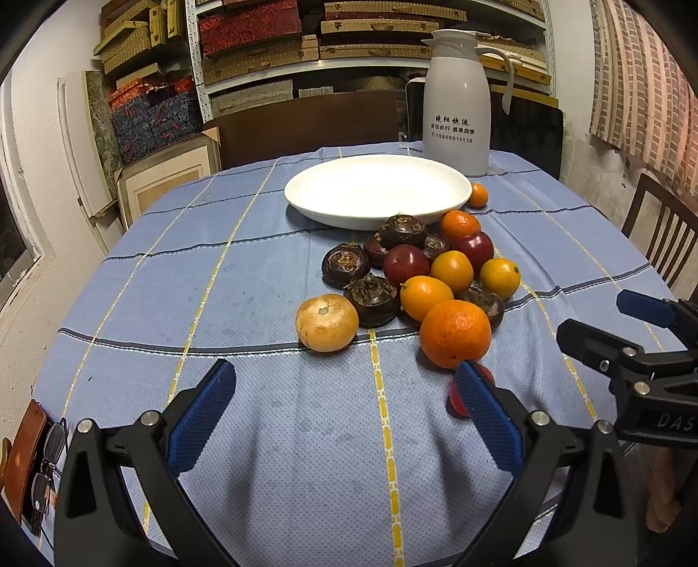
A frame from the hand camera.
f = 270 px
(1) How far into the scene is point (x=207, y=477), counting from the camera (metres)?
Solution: 0.119
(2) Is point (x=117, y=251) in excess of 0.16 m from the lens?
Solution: Yes.
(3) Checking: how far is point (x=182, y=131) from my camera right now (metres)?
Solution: 1.008
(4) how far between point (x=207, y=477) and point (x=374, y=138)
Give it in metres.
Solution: 1.294
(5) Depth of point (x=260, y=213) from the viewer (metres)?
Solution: 0.379
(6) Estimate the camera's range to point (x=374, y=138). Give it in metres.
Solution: 1.105
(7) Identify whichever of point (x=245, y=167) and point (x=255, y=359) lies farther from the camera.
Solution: point (x=245, y=167)
